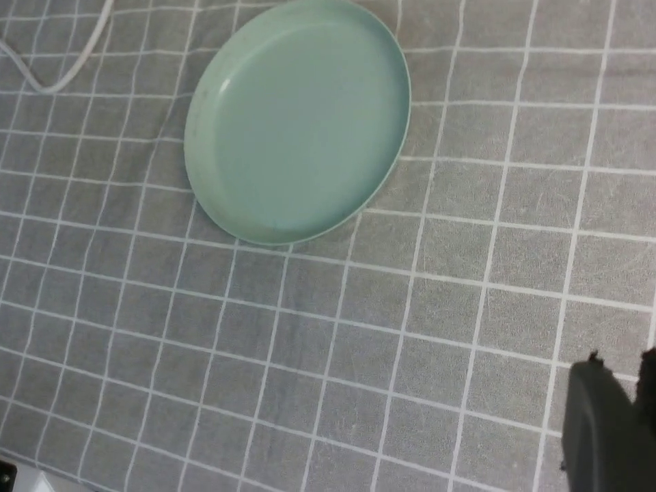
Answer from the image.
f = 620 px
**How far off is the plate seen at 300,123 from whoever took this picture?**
Maybe 476 millimeters.

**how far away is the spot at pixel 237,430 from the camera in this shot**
450 millimeters.

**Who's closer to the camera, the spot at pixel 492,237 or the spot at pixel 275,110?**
The spot at pixel 492,237 is nearer.

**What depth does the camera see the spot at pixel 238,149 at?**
Roughly 499 millimeters.

